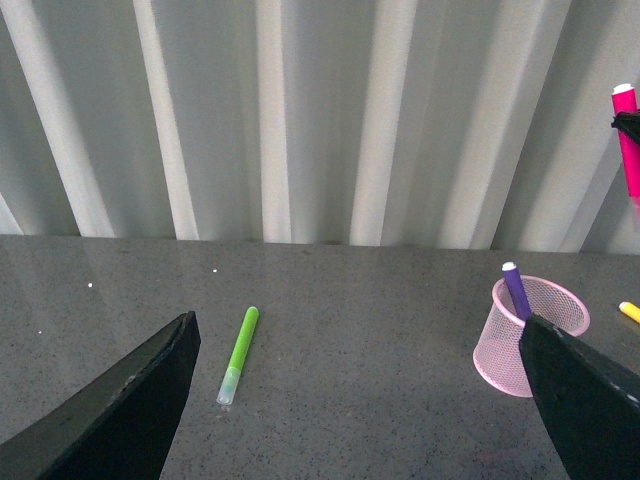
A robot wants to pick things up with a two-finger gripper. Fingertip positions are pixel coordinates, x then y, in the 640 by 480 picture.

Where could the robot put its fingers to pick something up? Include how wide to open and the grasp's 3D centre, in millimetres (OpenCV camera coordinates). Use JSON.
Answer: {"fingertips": [[474, 302], [549, 306]], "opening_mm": 78, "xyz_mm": [197, 61, 408]}

